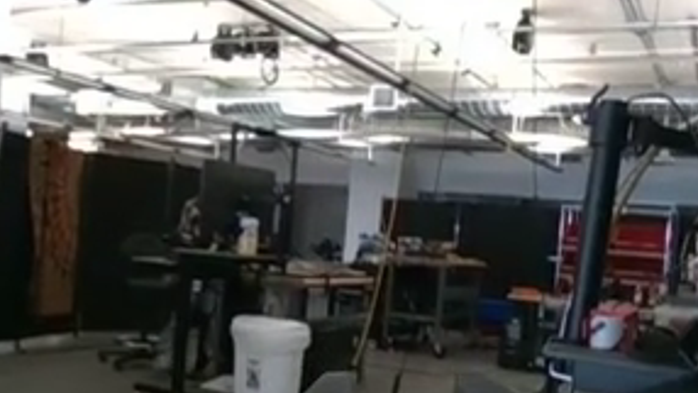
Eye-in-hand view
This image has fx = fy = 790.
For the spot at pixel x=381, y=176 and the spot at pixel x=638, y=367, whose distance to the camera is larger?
spot at pixel x=381, y=176
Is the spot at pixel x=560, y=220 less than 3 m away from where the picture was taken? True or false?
False
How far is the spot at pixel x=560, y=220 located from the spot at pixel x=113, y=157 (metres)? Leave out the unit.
3.29
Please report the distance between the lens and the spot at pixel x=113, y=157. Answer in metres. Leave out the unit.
5.84
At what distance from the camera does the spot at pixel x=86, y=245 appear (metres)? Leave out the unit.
5.72
